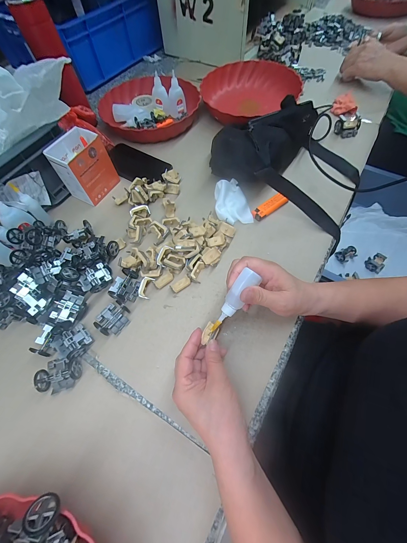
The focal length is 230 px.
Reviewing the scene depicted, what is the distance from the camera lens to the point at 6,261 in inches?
15.37

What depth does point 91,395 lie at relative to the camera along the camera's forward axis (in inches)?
11.69

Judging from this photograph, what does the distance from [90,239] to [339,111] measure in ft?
2.112

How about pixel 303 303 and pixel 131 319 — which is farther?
pixel 131 319

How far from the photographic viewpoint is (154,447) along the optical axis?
0.876ft

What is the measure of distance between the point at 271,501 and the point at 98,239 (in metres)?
0.399

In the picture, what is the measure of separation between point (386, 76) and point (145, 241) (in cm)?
73.2

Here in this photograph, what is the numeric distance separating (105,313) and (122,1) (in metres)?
0.938

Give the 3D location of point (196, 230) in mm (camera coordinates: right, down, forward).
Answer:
(-12, -70, 391)

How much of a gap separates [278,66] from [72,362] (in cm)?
79.8

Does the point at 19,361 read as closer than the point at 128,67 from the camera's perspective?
Yes

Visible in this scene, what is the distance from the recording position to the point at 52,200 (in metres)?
0.461

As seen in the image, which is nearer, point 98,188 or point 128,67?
point 98,188

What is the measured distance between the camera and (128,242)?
0.417 meters

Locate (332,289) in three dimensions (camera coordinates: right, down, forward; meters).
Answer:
(0.171, 0.024, 0.303)

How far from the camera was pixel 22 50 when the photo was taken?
50.4 centimetres

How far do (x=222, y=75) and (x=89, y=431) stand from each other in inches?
32.89

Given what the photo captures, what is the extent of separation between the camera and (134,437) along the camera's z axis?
272mm

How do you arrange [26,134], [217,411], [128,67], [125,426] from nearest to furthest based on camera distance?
[217,411]
[125,426]
[26,134]
[128,67]

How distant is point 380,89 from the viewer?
59.9 cm

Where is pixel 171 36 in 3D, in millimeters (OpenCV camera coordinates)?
(-109, -794, 772)

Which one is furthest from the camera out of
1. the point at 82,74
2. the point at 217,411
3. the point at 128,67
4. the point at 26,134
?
the point at 128,67

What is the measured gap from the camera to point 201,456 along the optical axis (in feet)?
0.855
